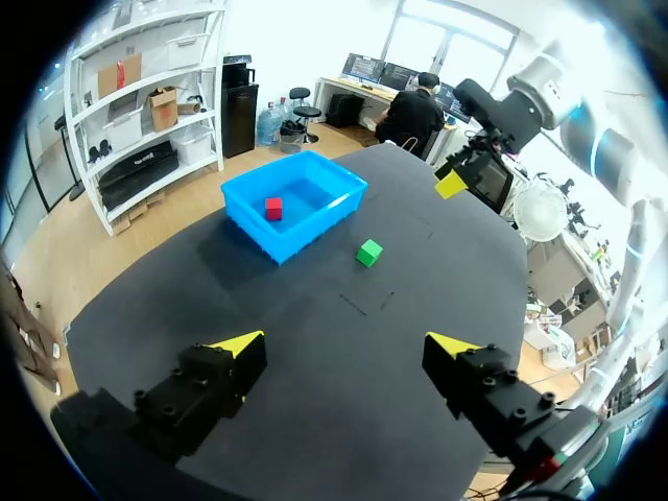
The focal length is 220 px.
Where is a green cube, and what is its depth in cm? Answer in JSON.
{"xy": [368, 253], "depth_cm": 35.9}
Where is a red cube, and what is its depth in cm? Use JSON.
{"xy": [273, 208], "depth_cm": 36.5}
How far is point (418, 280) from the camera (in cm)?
38.6
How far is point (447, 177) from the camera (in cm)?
22.2
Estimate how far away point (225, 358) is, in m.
0.069
